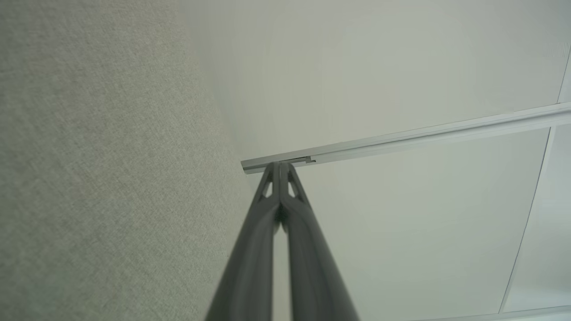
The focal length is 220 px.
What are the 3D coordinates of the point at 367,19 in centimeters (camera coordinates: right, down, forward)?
(21.3, -34.9, 56.9)

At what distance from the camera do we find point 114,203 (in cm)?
16.1

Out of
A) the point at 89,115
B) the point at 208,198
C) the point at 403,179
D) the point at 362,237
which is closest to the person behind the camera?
the point at 89,115

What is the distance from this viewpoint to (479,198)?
0.790 meters

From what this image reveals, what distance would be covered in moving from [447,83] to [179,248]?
76.5 cm

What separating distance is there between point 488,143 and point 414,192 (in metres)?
0.282

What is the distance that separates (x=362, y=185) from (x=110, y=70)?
2.580ft

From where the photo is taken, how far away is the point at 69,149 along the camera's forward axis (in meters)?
0.139

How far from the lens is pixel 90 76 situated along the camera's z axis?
16.2 centimetres

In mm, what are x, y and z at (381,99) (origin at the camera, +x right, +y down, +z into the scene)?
(289, -161, 663)

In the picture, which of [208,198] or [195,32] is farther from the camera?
[195,32]

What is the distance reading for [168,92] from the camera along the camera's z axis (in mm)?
254

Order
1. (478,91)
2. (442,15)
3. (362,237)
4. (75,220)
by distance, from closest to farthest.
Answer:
1. (75,220)
2. (442,15)
3. (478,91)
4. (362,237)

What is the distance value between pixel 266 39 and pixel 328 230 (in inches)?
29.14

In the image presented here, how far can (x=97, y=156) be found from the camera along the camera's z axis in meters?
0.156

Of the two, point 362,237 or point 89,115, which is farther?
point 362,237

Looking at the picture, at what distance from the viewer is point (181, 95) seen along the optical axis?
0.924 ft

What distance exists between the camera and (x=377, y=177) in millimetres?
793

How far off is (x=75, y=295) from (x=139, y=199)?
0.077 m

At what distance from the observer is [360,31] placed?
23.00 inches

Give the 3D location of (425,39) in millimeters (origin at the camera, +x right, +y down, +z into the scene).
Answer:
(375, -305, 579)

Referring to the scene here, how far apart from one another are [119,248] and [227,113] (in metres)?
0.592

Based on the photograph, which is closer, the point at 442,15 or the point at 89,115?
the point at 89,115
